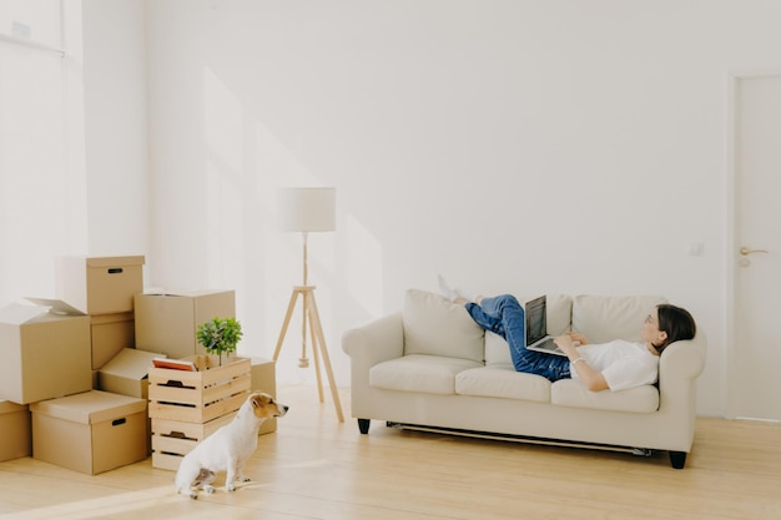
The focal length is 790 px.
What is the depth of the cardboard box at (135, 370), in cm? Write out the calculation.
Opposite edges: (97, 387), (166, 356)
True size ≈ 41.1 cm
Apparent size = √((166 − 97)² + (387 − 356)²) = 76 px
Distance from the camera = focal length × true size ÷ apparent size = 790 × 41.1 ÷ 76 = 427.2 cm
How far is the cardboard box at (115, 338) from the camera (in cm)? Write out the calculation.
Opposite edges: (98, 315), (98, 369)
True size ≈ 30.8 cm
Apparent size = 369 − 315 = 54 px
Distance from the camera = focal length × true size ÷ apparent size = 790 × 30.8 ÷ 54 = 450.6 cm
